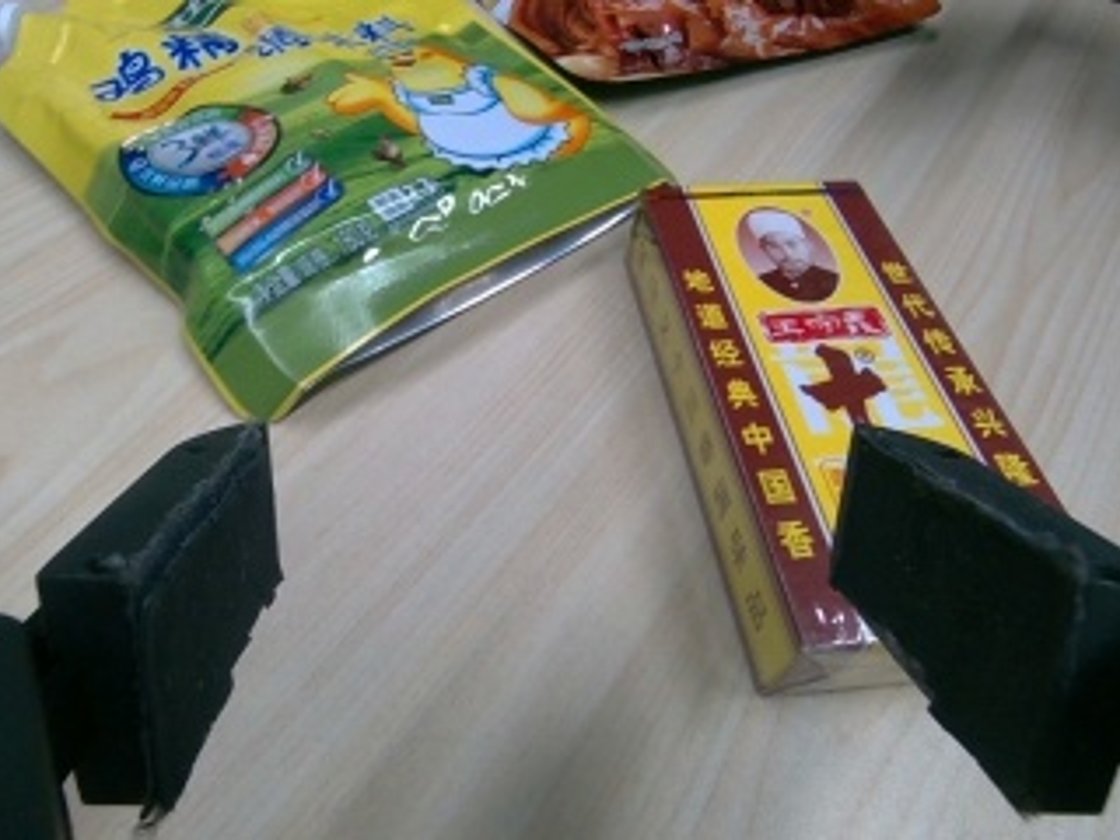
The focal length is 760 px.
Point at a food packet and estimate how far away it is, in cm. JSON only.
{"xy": [337, 162], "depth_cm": 19.4}
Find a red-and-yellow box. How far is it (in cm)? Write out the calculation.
Location: (803, 337)
Edges: (691, 461), (979, 372)
Apparent size = sqrt((979 - 691)^2 + (461 - 372)^2) = 301 px
Real size ≈ 6.1 cm
Depth = focal length * real size / apparent size = 760 * 6.1 / 301 = 15.4 cm
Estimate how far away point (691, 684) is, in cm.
14.1
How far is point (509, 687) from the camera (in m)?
0.140
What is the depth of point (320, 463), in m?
0.167
